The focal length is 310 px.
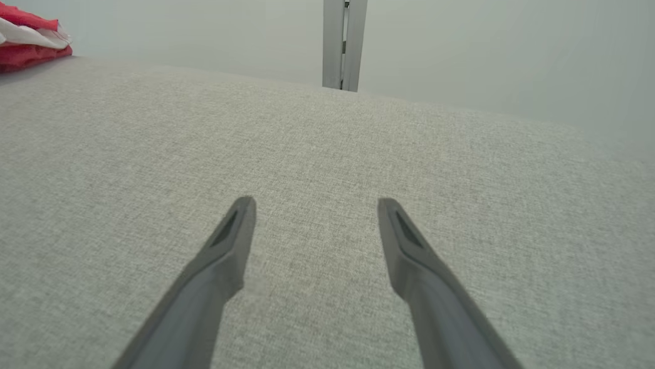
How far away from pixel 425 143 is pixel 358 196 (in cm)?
8.6

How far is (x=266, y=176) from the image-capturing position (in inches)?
7.69

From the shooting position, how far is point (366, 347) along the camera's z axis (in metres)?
0.122

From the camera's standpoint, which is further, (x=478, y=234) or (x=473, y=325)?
(x=478, y=234)

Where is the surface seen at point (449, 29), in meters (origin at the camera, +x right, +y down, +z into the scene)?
(0.201, -0.256, 0.519)

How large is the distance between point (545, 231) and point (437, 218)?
58 mm

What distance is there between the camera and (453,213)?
180 millimetres

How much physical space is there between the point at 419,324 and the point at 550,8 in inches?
22.77

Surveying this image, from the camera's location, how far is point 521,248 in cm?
16.3

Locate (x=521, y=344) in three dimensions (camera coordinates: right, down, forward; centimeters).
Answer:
(7.7, 6.3, 12.7)

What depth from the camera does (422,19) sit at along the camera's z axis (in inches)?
20.51

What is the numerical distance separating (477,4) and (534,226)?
45.1 cm

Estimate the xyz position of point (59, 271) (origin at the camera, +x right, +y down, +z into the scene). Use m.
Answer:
(-0.128, 0.042, 0.138)

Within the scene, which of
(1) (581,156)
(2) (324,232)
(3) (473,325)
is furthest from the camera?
(1) (581,156)

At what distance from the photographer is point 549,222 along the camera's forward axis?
0.179 meters

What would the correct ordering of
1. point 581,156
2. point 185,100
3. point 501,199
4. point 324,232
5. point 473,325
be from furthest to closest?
point 185,100, point 581,156, point 501,199, point 324,232, point 473,325

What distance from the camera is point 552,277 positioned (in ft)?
0.497

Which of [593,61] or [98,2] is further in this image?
[98,2]

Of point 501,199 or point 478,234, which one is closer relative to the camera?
point 478,234

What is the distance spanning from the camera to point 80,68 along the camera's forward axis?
359 mm

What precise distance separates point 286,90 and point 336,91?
0.169 ft

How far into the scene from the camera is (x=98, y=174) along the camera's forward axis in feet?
0.627

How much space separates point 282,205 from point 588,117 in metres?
0.605
